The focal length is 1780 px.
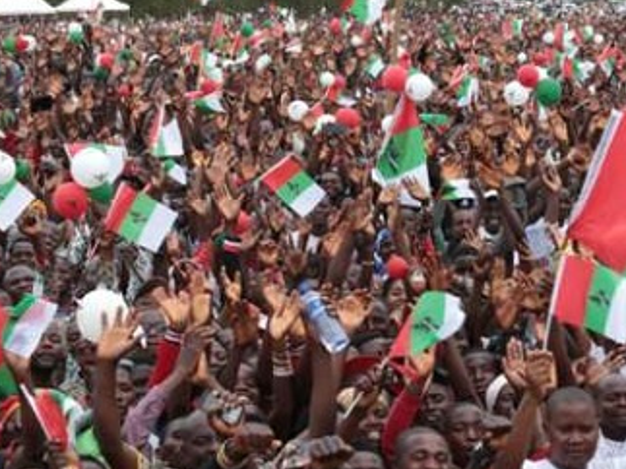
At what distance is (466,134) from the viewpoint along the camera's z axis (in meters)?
13.1

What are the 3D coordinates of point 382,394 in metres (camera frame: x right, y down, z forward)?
(0.24, 0.54, 6.04)

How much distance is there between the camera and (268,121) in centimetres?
1530

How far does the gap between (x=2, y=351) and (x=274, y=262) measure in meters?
1.68

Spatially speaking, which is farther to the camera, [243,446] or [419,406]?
[419,406]

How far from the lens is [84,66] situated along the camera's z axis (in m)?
19.6

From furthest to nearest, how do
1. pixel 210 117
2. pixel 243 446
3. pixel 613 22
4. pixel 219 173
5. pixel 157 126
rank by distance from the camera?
pixel 613 22
pixel 210 117
pixel 157 126
pixel 219 173
pixel 243 446

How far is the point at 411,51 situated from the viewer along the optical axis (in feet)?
72.1

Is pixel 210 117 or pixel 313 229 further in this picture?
pixel 210 117

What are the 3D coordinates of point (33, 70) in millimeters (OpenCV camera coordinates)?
(-3134, -1841, 20134)

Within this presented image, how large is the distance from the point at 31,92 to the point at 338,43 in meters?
8.37

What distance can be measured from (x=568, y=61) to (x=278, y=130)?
5.27m

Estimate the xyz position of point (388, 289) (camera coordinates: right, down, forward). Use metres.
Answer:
(0.35, 0.26, 8.30)

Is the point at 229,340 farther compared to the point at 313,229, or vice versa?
the point at 313,229

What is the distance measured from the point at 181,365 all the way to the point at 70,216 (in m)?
3.80

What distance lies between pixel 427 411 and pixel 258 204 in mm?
4625

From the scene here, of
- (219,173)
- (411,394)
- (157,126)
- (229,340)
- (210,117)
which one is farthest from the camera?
(210,117)

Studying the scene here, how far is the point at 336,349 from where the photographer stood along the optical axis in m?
5.48

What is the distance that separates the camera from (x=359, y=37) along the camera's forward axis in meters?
23.7

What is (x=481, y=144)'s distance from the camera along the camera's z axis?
11663 mm

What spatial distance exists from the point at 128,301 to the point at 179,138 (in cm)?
352

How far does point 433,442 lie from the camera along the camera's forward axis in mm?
4957

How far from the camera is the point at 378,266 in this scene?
945 centimetres
